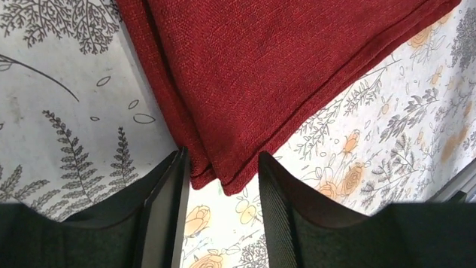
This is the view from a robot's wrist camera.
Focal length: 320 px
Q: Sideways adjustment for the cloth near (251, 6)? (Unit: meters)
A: right: 0.014
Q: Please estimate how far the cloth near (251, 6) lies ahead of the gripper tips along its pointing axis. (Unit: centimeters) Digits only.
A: 4.8
